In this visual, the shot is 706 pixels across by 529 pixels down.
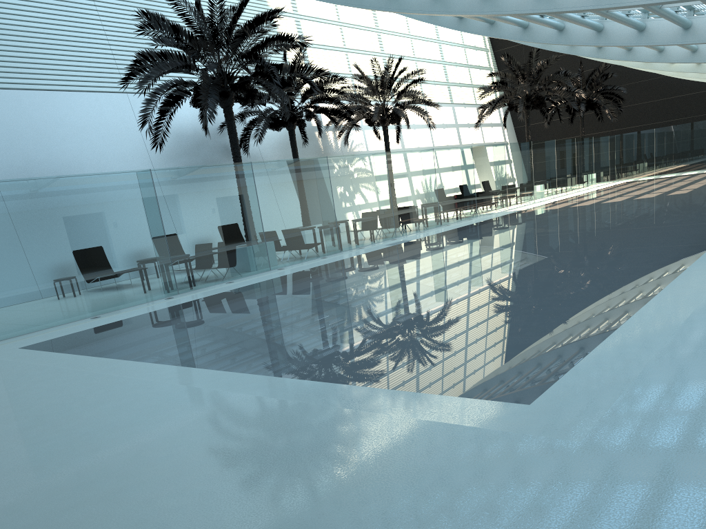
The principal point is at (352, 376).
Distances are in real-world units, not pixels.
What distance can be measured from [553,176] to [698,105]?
12.5 metres

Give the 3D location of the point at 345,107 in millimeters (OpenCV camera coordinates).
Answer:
(-276, -9354, 20925)

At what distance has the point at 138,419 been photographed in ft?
17.0

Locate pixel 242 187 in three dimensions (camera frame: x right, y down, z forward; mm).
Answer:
(-2645, -4528, 14370)

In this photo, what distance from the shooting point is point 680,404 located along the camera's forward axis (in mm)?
3889

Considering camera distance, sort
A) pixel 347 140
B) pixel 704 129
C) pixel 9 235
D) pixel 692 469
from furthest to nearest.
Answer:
1. pixel 704 129
2. pixel 347 140
3. pixel 9 235
4. pixel 692 469

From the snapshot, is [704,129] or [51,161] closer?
[51,161]

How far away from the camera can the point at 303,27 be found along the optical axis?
2632 cm

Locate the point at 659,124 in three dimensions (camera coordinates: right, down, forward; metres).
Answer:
(18.12, -14.91, 35.55)

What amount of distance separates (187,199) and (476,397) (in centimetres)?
1053

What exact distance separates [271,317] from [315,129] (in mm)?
19397

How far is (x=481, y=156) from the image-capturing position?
2341 cm

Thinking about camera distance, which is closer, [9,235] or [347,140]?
[9,235]

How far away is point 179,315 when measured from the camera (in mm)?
10728

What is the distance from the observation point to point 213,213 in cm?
1378

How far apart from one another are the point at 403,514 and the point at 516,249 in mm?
10802

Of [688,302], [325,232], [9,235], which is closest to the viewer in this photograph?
[688,302]

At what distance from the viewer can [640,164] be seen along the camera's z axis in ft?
117

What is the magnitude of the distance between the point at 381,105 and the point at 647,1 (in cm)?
1643

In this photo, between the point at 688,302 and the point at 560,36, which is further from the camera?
the point at 560,36

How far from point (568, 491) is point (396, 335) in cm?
410

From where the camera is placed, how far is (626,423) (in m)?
3.73

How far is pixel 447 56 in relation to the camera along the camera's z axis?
35.3 metres
